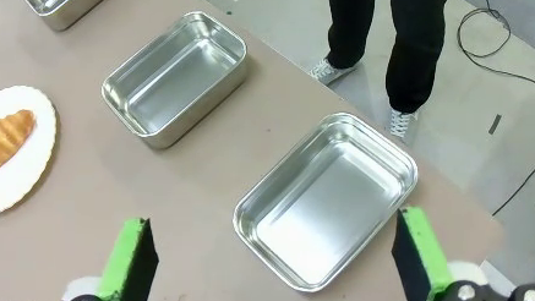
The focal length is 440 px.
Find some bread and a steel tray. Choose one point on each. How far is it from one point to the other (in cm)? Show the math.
Bread: at (1, 137), depth ≈ 59.6 cm
Steel tray: at (331, 195), depth ≈ 50.1 cm
Gap across the image ≈ 47.2 cm
Depth gap = 59.6 - 50.1 = 9.5 cm
Total distance = √(gap across the image² + depth gap²) = √(47.2² + 9.5²) = 48.1 cm
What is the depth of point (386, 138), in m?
0.47
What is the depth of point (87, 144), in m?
0.60
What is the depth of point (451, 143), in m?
1.41
